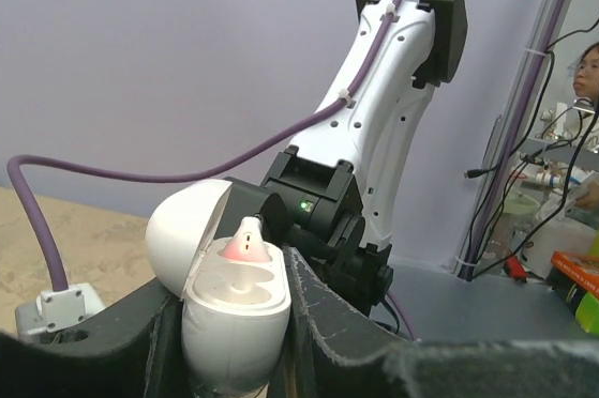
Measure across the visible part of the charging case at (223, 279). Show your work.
Physical size ≈ 5.0 cm
Opposite edges: (190, 186), (262, 384)
Size in pixels = √((262 − 190)² + (384 − 186)²) = 211 px
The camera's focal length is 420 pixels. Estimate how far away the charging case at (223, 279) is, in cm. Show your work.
Depth = focal length × physical size / size in pixels = 420 × 5.0 / 211 = 10.0 cm
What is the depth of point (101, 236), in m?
0.71
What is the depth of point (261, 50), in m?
0.74
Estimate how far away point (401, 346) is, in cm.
3.4
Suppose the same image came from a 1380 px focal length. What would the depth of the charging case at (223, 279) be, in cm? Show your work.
Depth = focal length × physical size / size in pixels = 1380 × 5.0 / 211 = 32.7 cm
